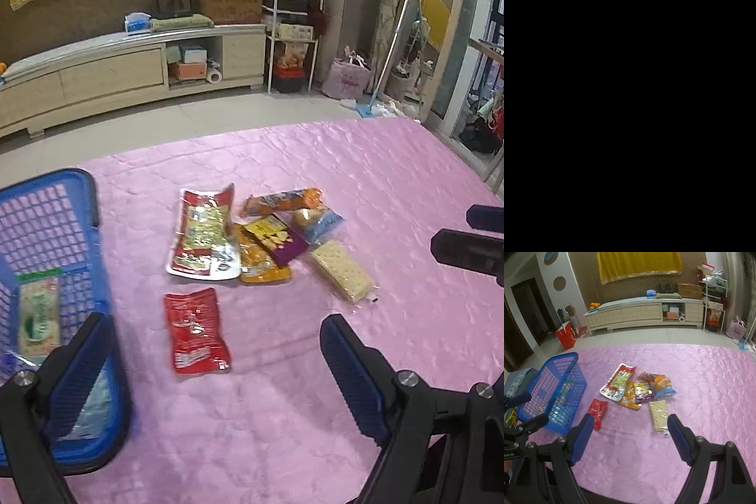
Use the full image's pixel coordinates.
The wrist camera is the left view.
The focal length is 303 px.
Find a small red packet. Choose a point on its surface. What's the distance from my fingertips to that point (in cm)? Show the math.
Where the fingertips would meet: at (213, 311), depth ≈ 13.1 cm
Small red packet: at (194, 331), depth ≈ 29.0 cm
Ahead = object depth − fingertip depth = 29.0 − 13.1 = 15.9 cm
Right of the fingertips ≈ -1.9 cm
Down from the fingertips ≈ 6.4 cm
Distance = √(ahead² + right² + down²) = √(15.9² + (-1.9)² + 6.4²) = 17.2 cm
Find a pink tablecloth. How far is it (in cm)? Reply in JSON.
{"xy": [383, 177], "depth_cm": 46.1}
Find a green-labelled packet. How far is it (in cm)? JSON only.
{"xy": [38, 315], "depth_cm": 28.4}
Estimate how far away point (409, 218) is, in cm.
39.7
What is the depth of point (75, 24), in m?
1.305
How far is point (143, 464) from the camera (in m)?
0.203
